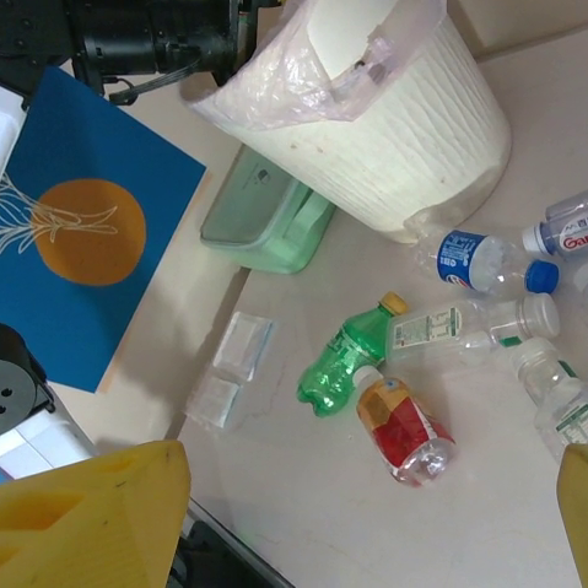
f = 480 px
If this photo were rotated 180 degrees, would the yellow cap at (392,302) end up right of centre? No
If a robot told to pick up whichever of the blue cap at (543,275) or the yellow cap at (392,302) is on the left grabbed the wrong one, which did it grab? The blue cap
